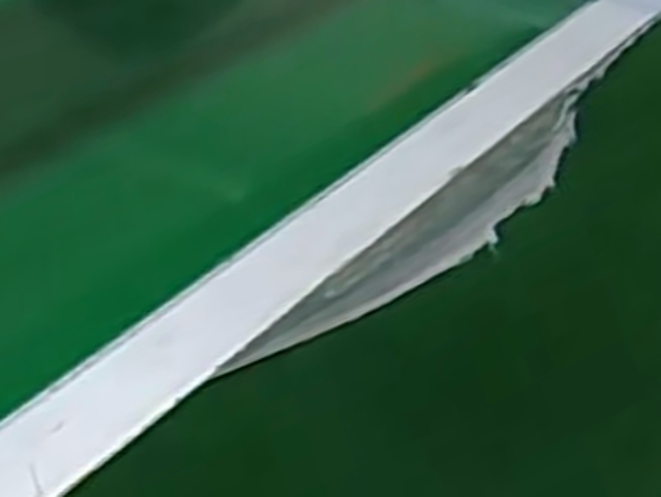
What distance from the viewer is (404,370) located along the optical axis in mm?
510

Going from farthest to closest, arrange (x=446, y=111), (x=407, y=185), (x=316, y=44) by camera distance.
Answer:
(x=316, y=44), (x=446, y=111), (x=407, y=185)

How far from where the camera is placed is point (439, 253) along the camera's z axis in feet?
1.86

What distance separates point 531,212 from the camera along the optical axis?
0.60 metres

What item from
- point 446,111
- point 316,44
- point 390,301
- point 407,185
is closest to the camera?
point 390,301

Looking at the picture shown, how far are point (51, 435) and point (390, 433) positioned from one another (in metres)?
0.12

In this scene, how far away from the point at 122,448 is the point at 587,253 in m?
0.22

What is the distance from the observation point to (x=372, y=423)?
48.1 cm

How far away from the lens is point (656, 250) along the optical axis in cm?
57.2

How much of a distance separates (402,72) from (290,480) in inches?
20.49

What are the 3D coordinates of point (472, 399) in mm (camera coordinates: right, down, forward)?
(52, 56, 495)

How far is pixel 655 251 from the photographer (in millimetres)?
571

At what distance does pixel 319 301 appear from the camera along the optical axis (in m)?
0.54

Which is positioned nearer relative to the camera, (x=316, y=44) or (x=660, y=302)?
(x=660, y=302)

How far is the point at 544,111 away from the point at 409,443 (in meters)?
0.27

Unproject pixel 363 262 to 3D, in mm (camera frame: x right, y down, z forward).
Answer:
(14, 6, 559)

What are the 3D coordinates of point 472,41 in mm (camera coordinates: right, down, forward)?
(94, -137, 896)

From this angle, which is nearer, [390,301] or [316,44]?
[390,301]

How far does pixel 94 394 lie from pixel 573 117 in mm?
306

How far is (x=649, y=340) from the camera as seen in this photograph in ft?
1.74

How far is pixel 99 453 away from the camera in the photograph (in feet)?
1.48

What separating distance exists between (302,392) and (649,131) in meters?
0.25
